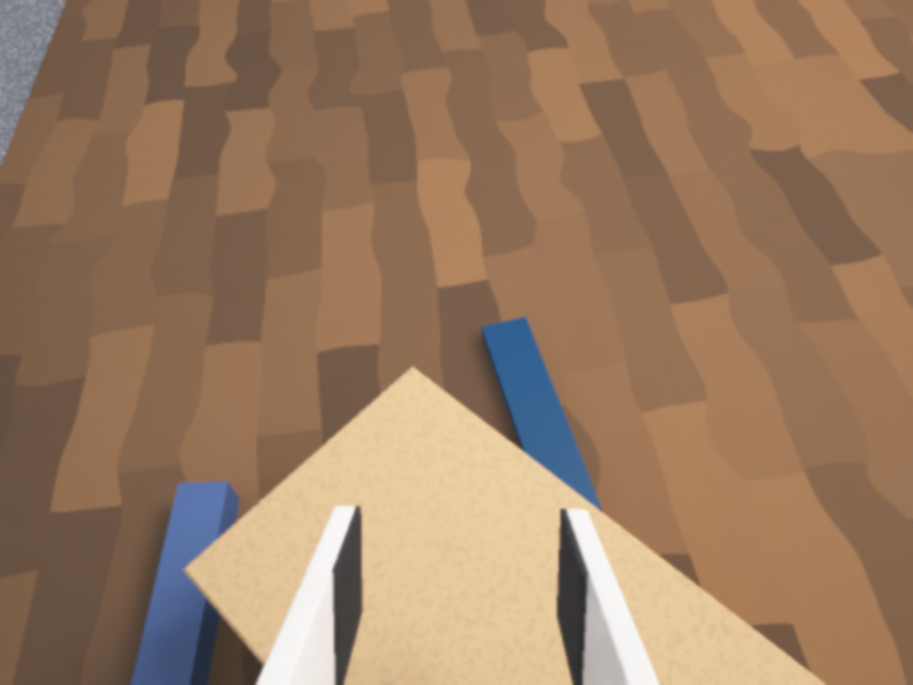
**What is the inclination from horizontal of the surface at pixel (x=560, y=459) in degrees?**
0

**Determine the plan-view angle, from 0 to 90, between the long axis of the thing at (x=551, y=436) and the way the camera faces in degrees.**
10

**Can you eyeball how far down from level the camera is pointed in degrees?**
54

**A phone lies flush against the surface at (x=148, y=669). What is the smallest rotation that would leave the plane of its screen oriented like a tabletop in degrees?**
0

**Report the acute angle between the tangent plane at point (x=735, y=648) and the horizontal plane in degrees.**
0

